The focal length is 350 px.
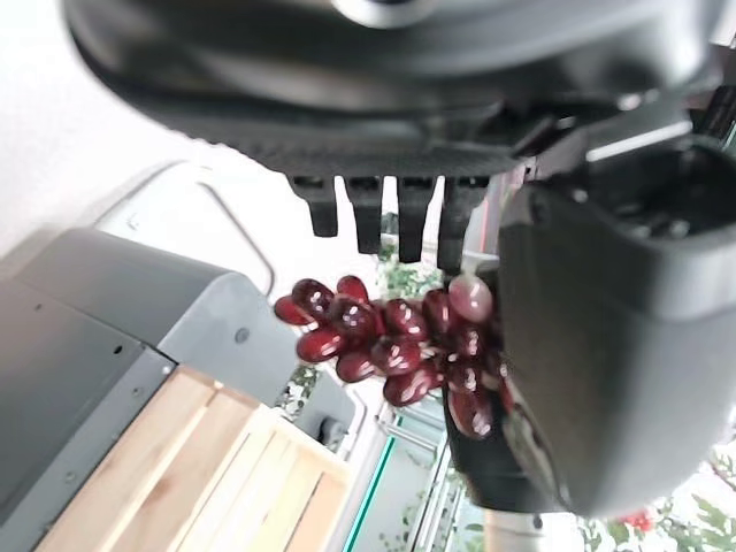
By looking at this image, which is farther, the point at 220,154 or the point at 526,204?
the point at 220,154

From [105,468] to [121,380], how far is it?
0.090 meters

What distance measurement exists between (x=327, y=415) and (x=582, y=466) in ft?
2.562

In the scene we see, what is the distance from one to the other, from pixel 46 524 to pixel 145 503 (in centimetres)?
10.1

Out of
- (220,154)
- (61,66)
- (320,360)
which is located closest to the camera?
(320,360)

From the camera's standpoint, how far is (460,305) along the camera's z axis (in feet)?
0.535

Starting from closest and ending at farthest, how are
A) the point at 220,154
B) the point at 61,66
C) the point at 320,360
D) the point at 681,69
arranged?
the point at 681,69, the point at 320,360, the point at 61,66, the point at 220,154

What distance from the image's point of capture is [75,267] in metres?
0.513

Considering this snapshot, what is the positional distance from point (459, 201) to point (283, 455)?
68.3cm

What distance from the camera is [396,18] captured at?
0.145ft

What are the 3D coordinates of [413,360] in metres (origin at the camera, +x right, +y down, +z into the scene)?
(0.013, 0.033, 0.159)

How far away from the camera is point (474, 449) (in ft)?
0.649

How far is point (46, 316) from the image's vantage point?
0.455 meters

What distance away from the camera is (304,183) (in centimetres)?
9.5

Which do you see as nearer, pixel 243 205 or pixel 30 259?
pixel 30 259

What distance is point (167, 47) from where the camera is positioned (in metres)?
0.047

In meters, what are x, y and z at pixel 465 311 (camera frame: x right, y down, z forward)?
(0.037, 0.010, 0.163)

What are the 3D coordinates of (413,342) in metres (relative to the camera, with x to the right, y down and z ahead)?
(0.013, 0.025, 0.166)

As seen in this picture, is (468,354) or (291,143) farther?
(468,354)

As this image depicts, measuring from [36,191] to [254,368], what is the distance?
17.92 inches

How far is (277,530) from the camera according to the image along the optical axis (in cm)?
63.6

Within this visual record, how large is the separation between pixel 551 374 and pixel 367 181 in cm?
6.0

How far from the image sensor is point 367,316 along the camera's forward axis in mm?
164
